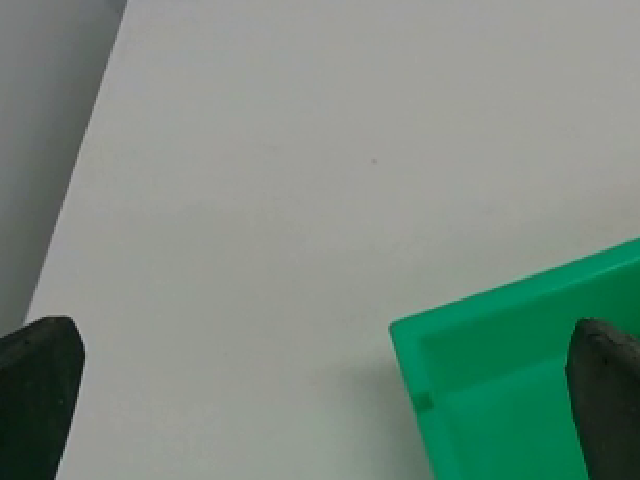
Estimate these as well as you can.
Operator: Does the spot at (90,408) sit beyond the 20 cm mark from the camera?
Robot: Yes
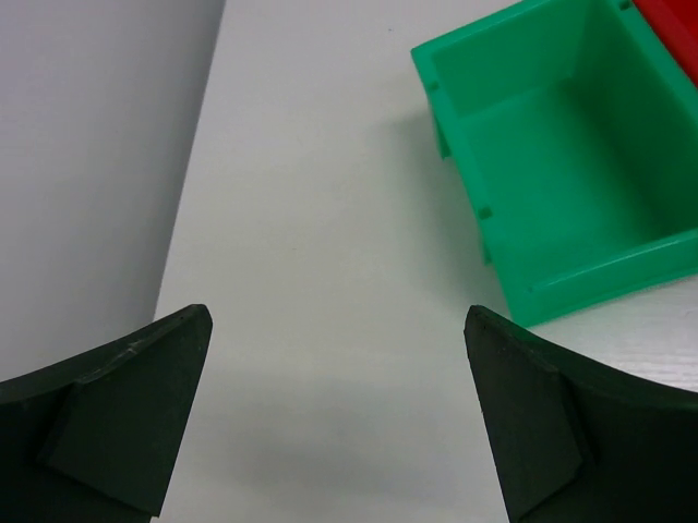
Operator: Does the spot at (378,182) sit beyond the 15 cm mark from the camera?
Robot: Yes
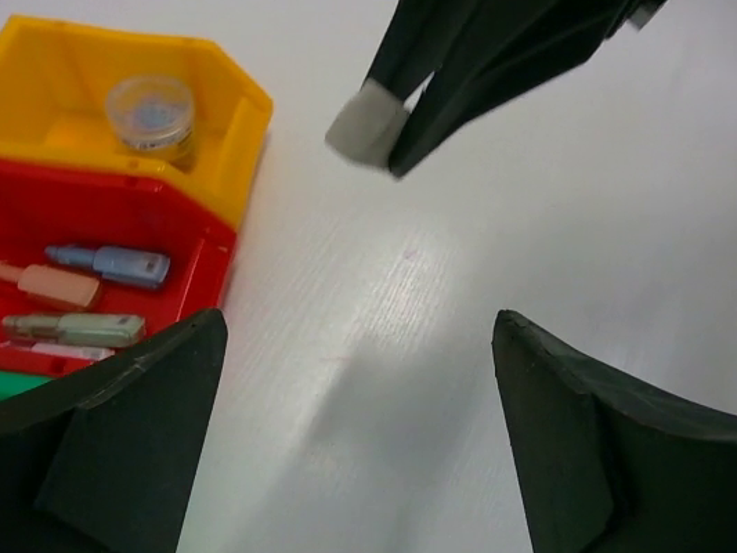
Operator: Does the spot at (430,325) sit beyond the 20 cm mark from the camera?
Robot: Yes
